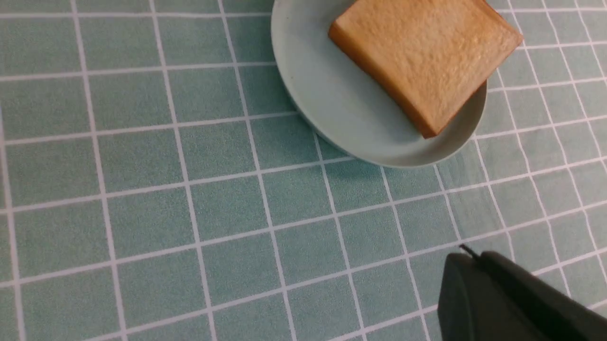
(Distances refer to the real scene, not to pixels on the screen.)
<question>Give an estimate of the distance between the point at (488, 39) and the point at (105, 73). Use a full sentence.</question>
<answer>The estimated distance from the point at (105, 73) to the point at (488, 39) is 329 mm.</answer>
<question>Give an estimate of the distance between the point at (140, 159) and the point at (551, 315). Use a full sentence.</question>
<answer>The estimated distance from the point at (551, 315) to the point at (140, 159) is 253 mm.</answer>
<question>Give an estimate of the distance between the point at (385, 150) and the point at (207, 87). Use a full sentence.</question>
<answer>The estimated distance from the point at (207, 87) to the point at (385, 150) is 149 mm.</answer>
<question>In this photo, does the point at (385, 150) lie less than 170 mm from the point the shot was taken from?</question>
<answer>no</answer>
